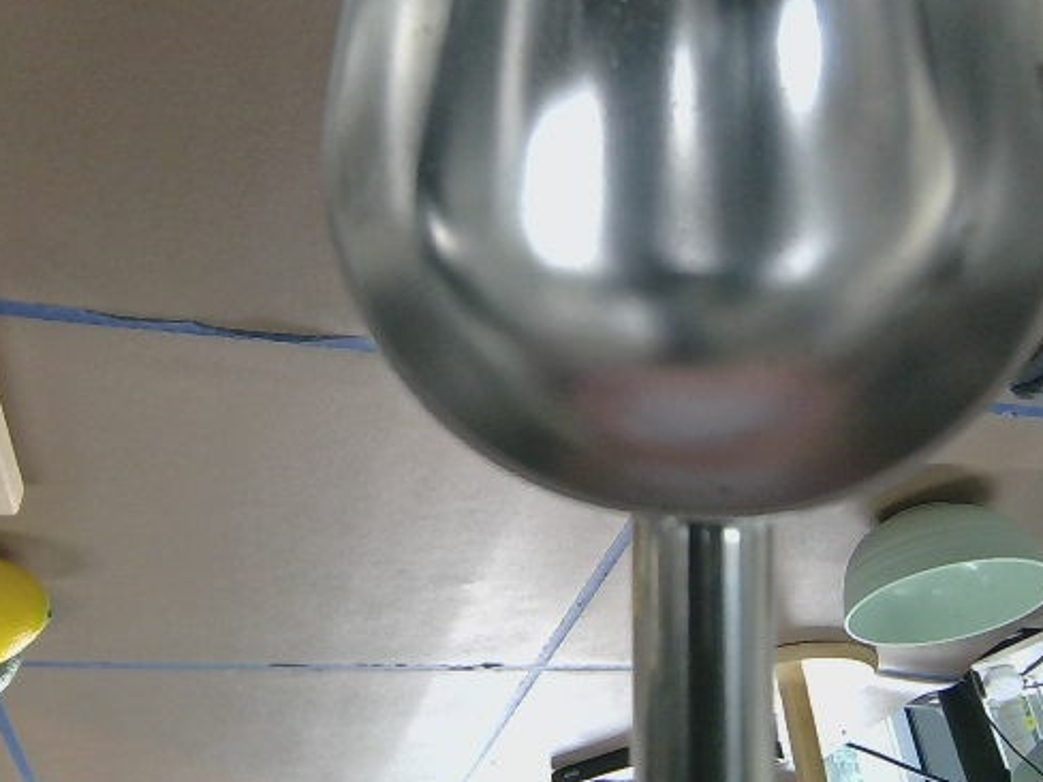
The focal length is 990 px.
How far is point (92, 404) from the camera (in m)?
0.46
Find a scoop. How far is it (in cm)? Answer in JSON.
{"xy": [699, 148], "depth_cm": 9.0}
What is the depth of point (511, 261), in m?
0.09
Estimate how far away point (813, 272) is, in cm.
9.1
